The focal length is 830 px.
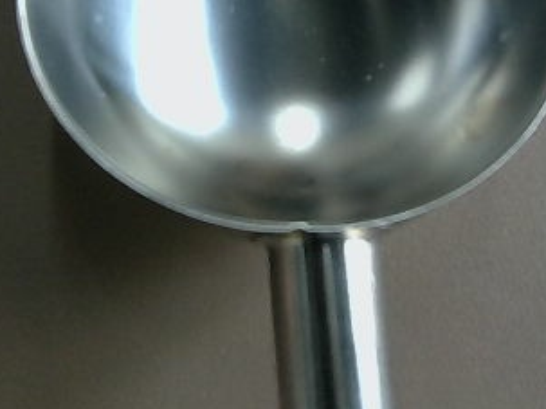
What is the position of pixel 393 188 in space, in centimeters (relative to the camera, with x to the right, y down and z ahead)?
(1.9, -0.3, 13.4)

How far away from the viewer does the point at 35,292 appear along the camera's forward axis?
0.18m

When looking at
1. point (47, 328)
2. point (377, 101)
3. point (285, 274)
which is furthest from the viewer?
point (47, 328)

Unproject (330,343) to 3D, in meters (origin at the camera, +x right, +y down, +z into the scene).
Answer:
(0.008, 0.019, 0.117)

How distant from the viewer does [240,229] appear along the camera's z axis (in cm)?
12.1

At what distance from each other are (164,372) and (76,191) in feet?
0.14

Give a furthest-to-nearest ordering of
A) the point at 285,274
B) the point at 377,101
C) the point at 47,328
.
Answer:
the point at 47,328 > the point at 377,101 > the point at 285,274

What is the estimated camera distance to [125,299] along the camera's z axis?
0.588 feet

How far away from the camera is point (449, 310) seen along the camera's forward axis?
0.18 metres

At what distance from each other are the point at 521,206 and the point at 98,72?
0.323 ft

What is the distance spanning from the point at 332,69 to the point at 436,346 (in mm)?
67

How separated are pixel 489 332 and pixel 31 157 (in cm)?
10.5

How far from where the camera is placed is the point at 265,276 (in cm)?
18.1

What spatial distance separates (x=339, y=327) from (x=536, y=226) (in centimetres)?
8.3

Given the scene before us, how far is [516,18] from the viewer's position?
5.54 inches

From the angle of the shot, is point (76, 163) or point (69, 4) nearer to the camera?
point (69, 4)

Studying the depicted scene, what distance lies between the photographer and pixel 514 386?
0.601 feet

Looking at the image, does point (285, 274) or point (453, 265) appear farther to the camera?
point (453, 265)

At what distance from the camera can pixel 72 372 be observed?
0.18 m

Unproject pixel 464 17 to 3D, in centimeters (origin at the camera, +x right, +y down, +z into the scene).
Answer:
(3.5, -3.4, 14.8)

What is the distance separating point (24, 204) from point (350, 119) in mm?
75

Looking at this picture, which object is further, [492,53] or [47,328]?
[47,328]

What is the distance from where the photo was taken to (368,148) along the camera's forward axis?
143 millimetres
